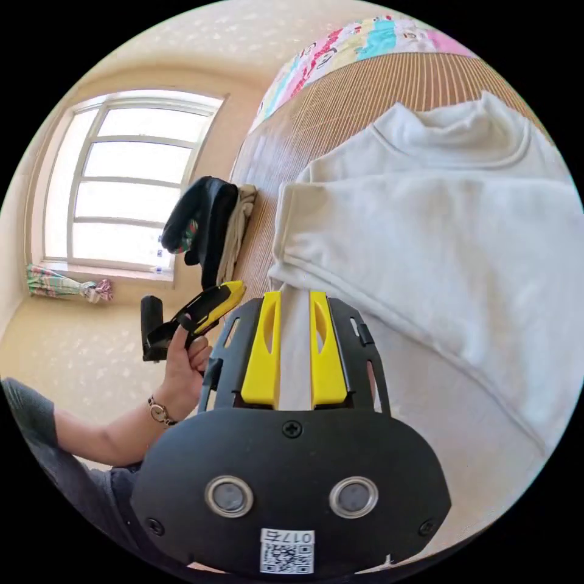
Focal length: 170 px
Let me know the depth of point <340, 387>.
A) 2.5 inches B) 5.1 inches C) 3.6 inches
A)
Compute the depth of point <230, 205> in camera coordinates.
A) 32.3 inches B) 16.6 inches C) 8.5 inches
B)
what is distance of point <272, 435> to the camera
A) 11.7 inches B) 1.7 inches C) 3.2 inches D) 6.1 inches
B)
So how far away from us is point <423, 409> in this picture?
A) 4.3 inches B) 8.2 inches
A)
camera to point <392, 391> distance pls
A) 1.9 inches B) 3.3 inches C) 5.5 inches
C)
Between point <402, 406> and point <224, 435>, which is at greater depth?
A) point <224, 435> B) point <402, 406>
B)
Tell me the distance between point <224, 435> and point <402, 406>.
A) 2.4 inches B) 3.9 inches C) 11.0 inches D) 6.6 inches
D)
